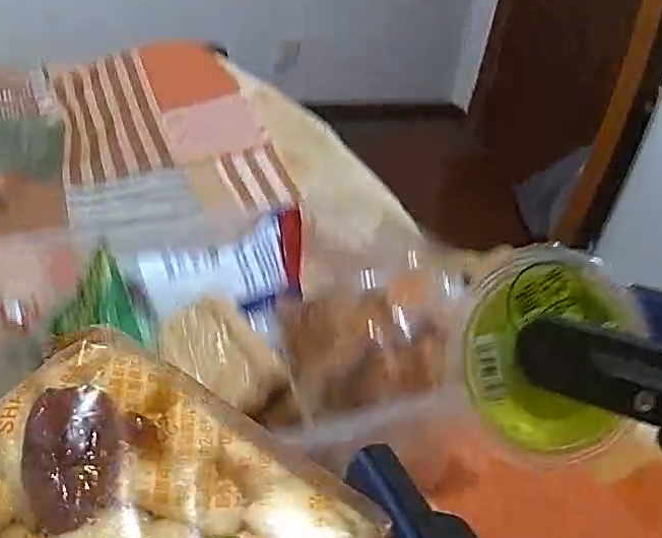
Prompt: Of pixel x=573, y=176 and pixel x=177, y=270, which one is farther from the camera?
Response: pixel x=573, y=176

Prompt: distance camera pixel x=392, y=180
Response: 1.95 m

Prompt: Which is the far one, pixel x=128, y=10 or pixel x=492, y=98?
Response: pixel x=492, y=98

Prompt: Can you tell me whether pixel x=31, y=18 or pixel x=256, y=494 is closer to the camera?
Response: pixel x=256, y=494

